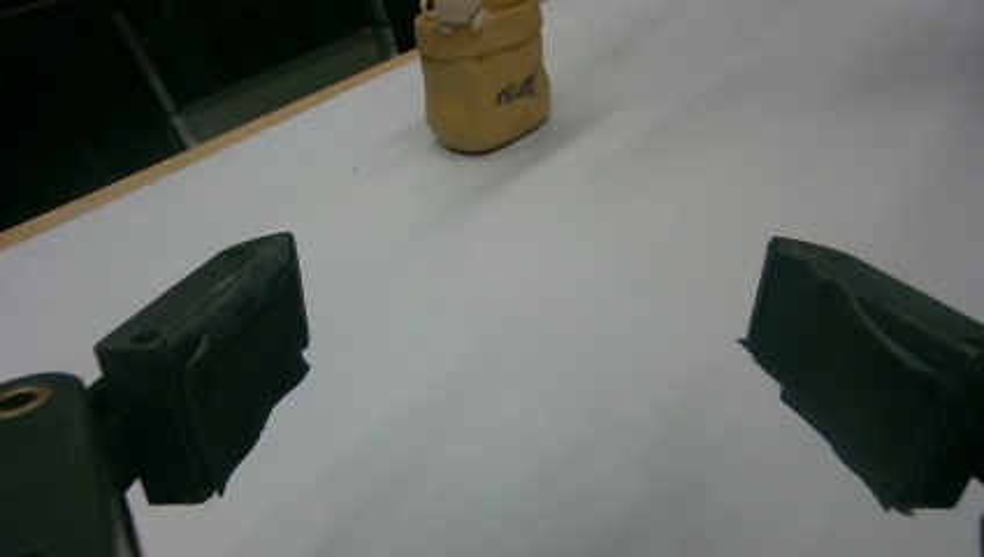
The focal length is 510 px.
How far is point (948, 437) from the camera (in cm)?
6.2
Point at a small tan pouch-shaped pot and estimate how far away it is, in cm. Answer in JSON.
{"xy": [486, 82], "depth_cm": 29.5}
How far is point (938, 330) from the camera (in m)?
0.06
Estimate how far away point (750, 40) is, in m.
0.40
